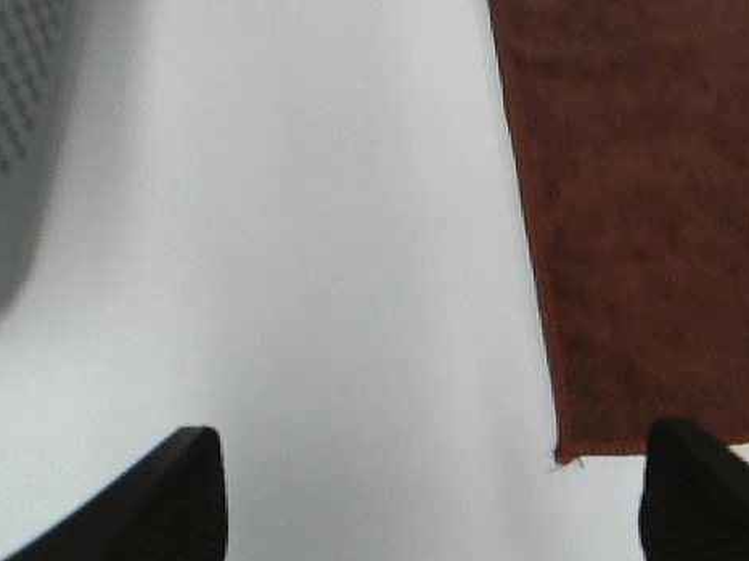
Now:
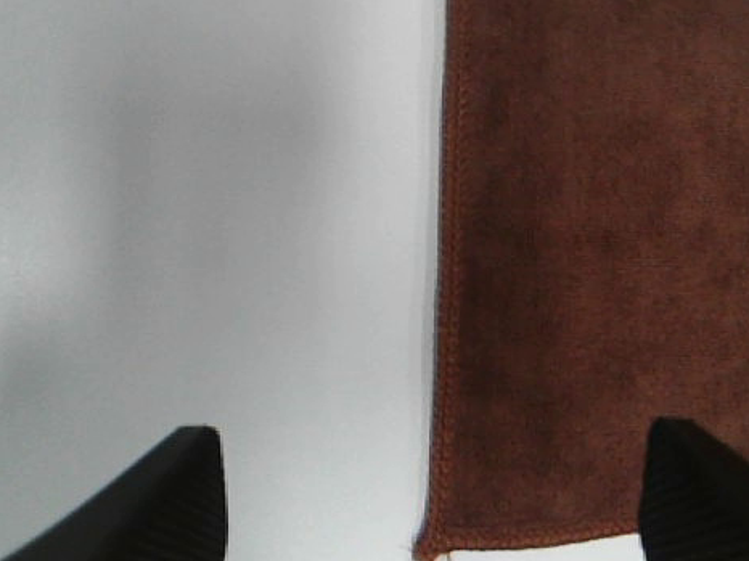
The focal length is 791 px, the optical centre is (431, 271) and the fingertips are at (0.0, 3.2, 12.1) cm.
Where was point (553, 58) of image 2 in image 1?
[580, 161]
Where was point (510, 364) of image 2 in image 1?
[594, 332]
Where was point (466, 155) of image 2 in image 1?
[538, 217]
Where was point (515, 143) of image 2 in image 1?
[567, 208]
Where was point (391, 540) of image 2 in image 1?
[539, 451]
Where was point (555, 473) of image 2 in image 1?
[643, 403]
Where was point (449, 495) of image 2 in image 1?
[571, 417]
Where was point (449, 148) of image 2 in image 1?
[527, 216]
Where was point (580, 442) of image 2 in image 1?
[657, 383]
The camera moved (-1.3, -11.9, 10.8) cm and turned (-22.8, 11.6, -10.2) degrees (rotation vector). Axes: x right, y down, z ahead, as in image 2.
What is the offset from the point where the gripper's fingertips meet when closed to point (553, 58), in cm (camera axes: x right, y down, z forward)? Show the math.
Same point in image 1: (580, 161)
Lens distortion: small
Without the rotation = (580, 161) rotated by (22.8, -11.6, 10.2) degrees = (476, -173)
Parallax in y = -173 − 58 = -231 px
Pixels from centre = -173 − 271 = -444 px
Depth = (focal length × move down − pixels from centre × move ahead) ÷ parallax = (791 × (-11.9) − (-444) × 10.8) ÷ (-231) = (-9412.9 − (-4795.2)) ÷ (-231) = -4617.7 ÷ (-231) = 20.0 cm
Right of the camera = (x − centre x) × depth ÷ focal length = (553 − 431) × 20.0 ÷ 791 = 3.1 cm
Down from the camera = (y − centre y) × depth ÷ focal length = (58 − 271) × 20.0 ÷ 791 = -5.4 cm
Offset = (right, down, depth) − fingertips = (3.1, -5.4, 20.0) − (0.0, 3.2, 12.1) = (3.1, -8.6, 7.9) cm
Between the fingers? no
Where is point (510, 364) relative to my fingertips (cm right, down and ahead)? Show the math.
Same point in image 1: (594, 332)
Lens distortion: small
Without the rotation = (594, 332) rotated by (22.8, -11.6, 10.2) degrees = (449, 26)
Parallax in y = 26 − 364 = -338 px
Pixels from centre = 26 − 271 = -245 px
Depth = (focal length × move down − pixels from centre × move ahead) ÷ parallax = (791 × (-11.9) − (-245) × 10.8) ÷ (-338) = (-9412.9 − (-2646)) ÷ (-338) = -6766.9 ÷ (-338) = 20.0 cm
Right of the camera = (x − centre x) × depth ÷ focal length = (510 − 431) × 20.0 ÷ 791 = 2.0 cm
Down from the camera = (y − centre y) × depth ÷ focal length = (364 − 271) × 20.0 ÷ 791 = 2.4 cm
Offset = (right, down, depth) − fingertips = (2.0, 2.4, 20.0) − (0.0, 3.2, 12.1) = (2.0, -0.8, 7.9) cm
Between the fingers? no
